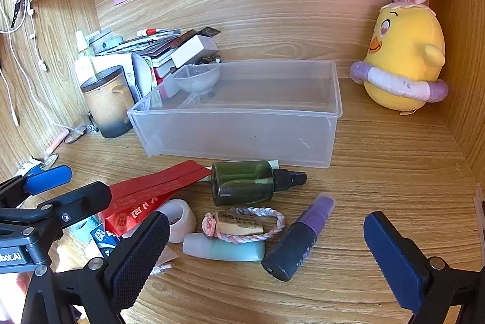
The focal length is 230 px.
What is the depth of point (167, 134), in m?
0.273
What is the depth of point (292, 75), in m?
0.347
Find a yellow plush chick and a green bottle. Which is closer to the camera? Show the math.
Yellow plush chick: at (399, 69), depth ≈ 25.7 cm
Green bottle: at (236, 182), depth ≈ 19.9 cm
Comparison: 19.9 < 25.7
Closer to the camera: green bottle
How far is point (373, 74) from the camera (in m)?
0.273
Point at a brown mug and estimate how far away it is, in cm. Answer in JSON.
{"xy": [107, 96], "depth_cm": 31.5}
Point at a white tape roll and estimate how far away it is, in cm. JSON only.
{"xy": [176, 209], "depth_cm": 20.5}
